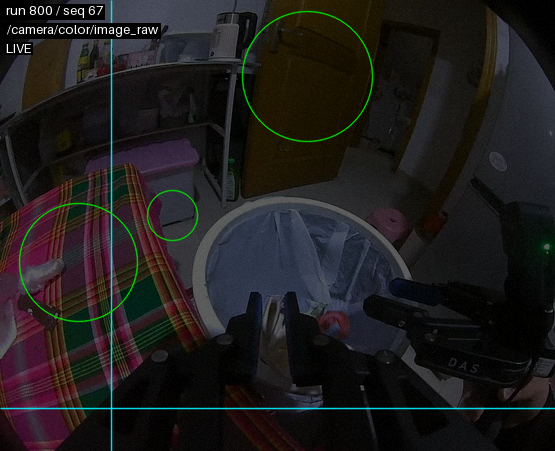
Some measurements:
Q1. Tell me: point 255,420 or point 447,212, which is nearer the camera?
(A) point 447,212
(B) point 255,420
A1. B

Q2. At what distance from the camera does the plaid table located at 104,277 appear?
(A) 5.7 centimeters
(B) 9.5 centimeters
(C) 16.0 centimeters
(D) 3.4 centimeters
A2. C

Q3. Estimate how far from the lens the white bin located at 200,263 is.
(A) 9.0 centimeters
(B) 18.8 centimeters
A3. B

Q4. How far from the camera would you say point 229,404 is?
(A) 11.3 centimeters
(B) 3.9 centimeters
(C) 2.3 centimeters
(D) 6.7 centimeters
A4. A

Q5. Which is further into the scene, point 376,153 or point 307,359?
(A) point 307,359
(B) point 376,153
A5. B

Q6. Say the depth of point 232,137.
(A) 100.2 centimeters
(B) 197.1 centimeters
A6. A

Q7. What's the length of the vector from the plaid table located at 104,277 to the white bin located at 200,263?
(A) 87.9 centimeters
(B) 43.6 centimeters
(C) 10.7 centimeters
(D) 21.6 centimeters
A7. C

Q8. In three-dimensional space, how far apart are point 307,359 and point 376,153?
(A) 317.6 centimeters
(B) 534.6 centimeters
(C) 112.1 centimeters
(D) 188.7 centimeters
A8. A

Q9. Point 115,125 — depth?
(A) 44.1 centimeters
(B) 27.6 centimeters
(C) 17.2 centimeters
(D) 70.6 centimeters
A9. D

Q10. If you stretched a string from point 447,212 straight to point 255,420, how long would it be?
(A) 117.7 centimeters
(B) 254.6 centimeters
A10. A

